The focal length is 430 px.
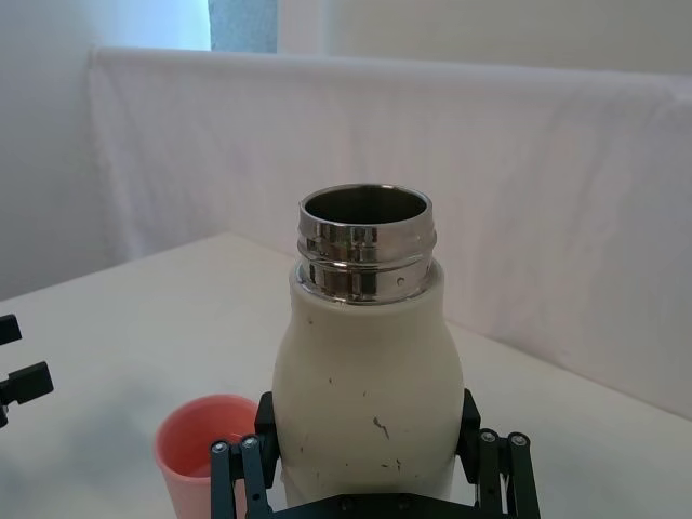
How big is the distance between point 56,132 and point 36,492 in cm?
76.5

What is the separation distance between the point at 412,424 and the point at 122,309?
1.653ft

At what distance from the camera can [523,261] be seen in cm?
45.2

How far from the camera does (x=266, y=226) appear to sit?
0.693 m

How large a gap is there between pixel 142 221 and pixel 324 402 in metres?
0.934

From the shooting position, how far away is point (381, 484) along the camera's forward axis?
5.19 inches

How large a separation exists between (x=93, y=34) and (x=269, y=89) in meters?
0.504

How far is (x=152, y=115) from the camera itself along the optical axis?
30.36 inches

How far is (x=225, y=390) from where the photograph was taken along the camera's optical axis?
0.410m

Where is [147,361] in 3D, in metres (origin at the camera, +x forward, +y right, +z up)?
(0.442, -0.210, -0.100)

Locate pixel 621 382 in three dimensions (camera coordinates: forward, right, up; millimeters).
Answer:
(435, 281, -120)

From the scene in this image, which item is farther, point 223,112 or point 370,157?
point 223,112

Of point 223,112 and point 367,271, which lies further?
point 223,112

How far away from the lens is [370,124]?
512mm

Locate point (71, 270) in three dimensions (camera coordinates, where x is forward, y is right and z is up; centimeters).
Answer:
(94.1, -61.8, -1.0)

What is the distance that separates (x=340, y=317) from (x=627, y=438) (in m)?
0.396

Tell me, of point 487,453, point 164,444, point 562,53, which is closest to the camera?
point 487,453

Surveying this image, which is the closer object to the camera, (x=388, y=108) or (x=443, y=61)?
(x=388, y=108)

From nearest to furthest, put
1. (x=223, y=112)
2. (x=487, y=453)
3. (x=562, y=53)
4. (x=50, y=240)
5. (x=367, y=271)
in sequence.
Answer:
(x=367, y=271)
(x=487, y=453)
(x=562, y=53)
(x=223, y=112)
(x=50, y=240)

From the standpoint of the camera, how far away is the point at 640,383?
1.388 ft

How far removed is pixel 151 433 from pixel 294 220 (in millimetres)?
370

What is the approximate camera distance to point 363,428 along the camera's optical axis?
0.126 meters

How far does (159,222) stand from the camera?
89.2 cm
